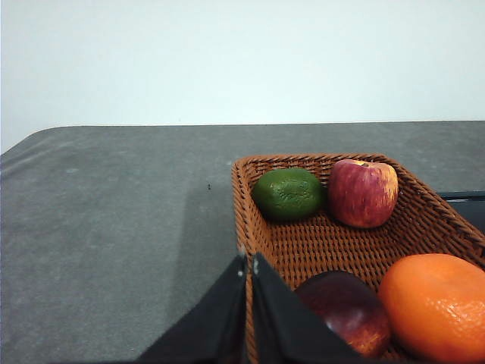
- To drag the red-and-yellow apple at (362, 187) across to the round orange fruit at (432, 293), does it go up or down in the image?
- down
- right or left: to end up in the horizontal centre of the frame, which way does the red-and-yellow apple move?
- left
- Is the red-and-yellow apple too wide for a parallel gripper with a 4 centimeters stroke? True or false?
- true
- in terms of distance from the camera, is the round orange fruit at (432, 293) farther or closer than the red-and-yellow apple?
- closer
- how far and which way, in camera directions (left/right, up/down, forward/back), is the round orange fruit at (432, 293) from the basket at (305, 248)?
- 5.9 centimeters to the right, 0.4 centimeters down and 12.6 centimeters back
